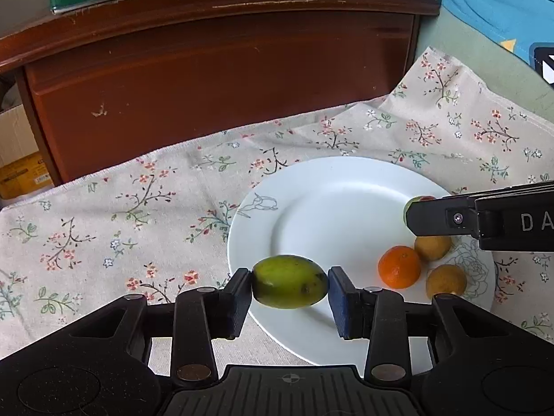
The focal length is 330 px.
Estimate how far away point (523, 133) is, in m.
0.290
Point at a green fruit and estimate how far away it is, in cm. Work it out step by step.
Pixel: (290, 282)
Edge pixels: (289, 255), (291, 309)
Size in pixels = √((291 - 289)² + (309 - 255)²) = 54 px
Physical size ≈ 2.5 cm
Depth = focal length × physical size / size in pixels = 330 × 2.5 / 54 = 15.3 cm
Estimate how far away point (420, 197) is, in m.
0.270
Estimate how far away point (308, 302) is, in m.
0.144
